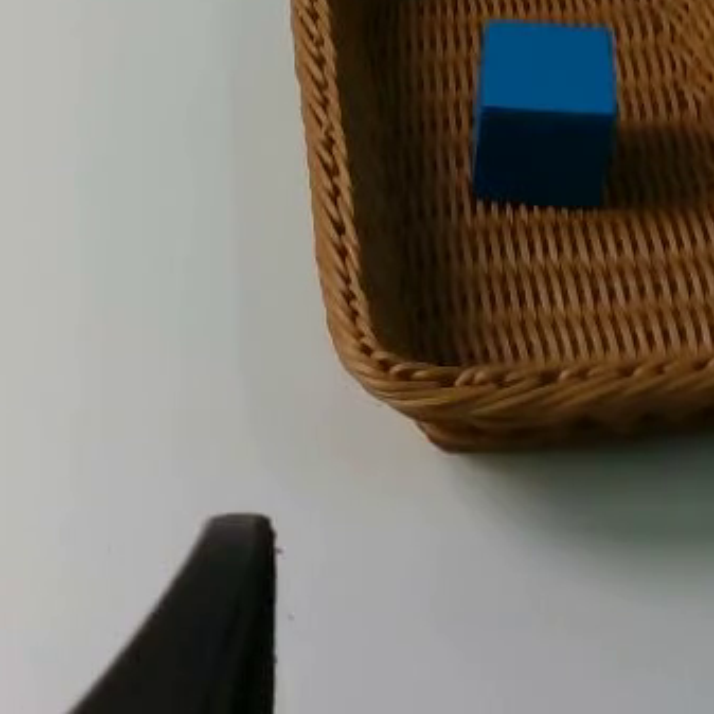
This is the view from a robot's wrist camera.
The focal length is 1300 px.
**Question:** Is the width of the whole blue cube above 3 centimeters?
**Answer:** Yes

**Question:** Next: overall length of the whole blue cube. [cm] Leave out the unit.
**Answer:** 7.1

